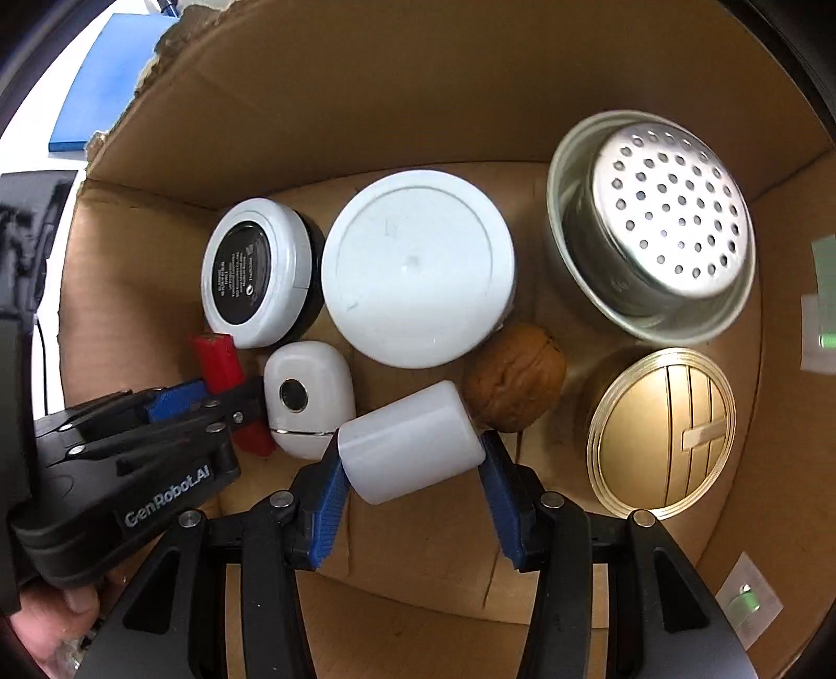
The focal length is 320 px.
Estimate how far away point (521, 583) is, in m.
0.115
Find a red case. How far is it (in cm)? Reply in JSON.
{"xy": [225, 366], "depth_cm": 12.4}
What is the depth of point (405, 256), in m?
0.083
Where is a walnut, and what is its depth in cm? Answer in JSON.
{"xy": [515, 376], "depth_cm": 9.1}
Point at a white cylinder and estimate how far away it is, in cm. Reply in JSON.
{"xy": [410, 449], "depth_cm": 9.1}
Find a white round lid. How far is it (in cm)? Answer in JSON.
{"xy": [418, 267], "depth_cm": 8.2}
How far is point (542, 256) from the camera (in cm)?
10.1
